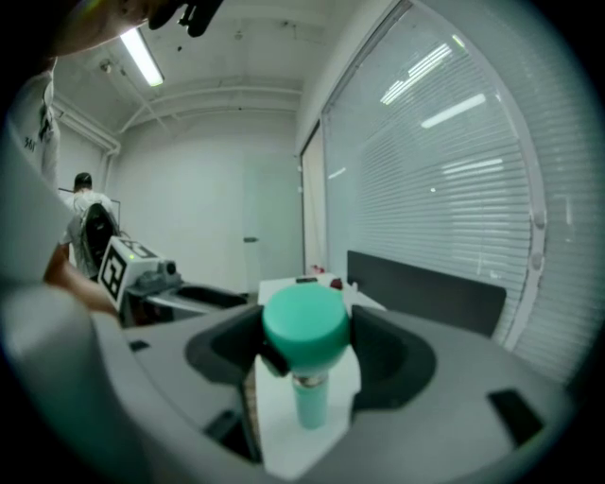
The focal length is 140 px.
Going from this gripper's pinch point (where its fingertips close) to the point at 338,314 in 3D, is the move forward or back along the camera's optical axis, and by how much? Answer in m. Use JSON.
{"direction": "back", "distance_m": 0.023}

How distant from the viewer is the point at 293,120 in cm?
233.2

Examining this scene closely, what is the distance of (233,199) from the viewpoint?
2.14 m

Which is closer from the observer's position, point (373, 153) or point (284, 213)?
point (373, 153)

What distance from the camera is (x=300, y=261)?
2.23m

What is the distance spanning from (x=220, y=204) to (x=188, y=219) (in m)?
0.61

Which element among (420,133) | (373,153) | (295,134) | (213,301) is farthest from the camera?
(295,134)

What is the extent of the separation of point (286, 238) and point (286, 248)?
146 millimetres

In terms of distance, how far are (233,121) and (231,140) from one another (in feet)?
1.44

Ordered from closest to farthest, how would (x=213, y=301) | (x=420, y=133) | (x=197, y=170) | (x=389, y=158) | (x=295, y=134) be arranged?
(x=213, y=301), (x=420, y=133), (x=389, y=158), (x=197, y=170), (x=295, y=134)

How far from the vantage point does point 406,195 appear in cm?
51.6

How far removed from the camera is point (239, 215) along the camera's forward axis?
2.18 metres

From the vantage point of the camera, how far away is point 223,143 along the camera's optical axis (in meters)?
2.02

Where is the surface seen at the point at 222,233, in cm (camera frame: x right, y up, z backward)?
(-133.8, 8.3, -211.2)

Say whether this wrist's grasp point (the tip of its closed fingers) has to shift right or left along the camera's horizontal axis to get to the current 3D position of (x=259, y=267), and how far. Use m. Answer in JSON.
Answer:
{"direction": "left", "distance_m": 0.686}

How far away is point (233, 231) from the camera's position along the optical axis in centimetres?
216.3

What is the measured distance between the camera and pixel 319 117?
1.27 metres

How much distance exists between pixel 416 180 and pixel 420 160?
0.266ft

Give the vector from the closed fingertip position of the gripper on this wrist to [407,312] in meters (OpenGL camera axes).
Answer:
(0.435, -0.258, -0.371)

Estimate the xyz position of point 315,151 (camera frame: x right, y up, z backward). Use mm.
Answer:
(136, 1180, -1762)

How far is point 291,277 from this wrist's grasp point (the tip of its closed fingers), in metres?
2.19

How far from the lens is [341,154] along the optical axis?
0.98 metres

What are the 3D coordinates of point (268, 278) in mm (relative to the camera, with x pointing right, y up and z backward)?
(-560, -623, -2110)

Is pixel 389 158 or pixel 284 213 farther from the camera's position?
pixel 284 213

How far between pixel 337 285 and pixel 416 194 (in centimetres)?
69.2

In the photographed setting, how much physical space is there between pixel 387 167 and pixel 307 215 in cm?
197.8
